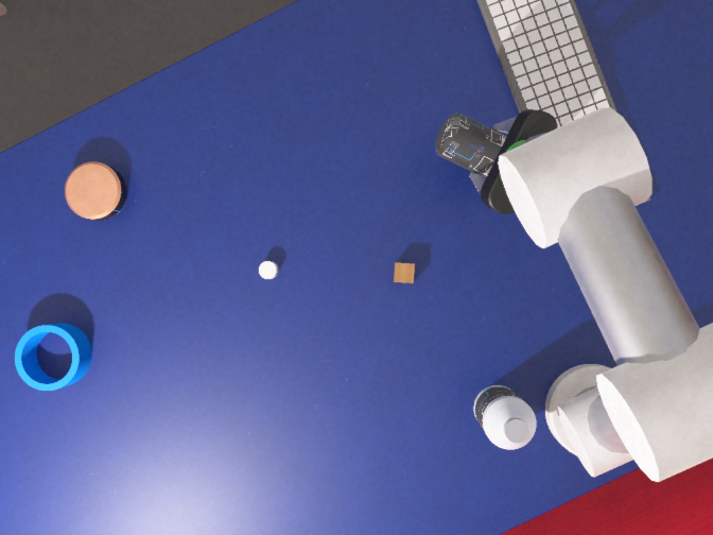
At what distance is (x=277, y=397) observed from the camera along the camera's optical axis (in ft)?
3.65

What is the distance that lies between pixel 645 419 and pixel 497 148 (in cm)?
46.6

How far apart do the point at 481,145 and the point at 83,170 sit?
0.58 meters

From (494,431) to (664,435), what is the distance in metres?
0.38

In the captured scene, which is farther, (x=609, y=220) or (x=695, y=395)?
(x=609, y=220)

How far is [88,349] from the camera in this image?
1114 millimetres

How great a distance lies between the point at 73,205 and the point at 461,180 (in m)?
0.57

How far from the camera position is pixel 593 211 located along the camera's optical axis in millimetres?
686

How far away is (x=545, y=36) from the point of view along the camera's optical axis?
108.8 centimetres

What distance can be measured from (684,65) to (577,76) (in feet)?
0.53

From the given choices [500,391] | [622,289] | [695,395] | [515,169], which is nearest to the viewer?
[695,395]

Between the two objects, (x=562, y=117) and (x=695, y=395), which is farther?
(x=562, y=117)

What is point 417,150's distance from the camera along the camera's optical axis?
1110 mm

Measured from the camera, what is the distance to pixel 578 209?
0.69 metres

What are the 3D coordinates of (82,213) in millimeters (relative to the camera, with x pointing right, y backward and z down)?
(-405, -1092, -79)

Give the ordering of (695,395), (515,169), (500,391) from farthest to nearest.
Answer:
(500,391) → (515,169) → (695,395)

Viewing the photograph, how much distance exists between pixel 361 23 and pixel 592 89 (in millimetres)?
355

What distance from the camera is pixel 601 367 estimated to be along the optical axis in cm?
106.4

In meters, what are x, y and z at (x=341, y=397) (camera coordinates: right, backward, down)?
(-0.023, -1.110, 0.194)

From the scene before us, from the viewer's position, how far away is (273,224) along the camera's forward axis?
43.97 inches

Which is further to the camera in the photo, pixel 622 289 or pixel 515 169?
pixel 515 169

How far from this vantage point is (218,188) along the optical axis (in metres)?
1.12

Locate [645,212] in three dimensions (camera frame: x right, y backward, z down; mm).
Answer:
(425, -1097, -80)
